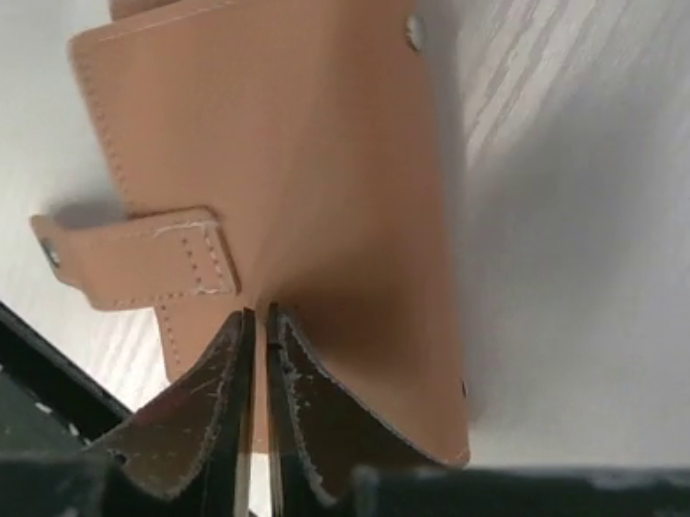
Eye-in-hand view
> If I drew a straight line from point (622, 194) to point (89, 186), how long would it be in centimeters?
About 13.2 cm.
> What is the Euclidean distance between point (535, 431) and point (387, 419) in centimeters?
About 3.1 cm.
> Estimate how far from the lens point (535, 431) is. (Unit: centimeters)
About 15.1 cm.
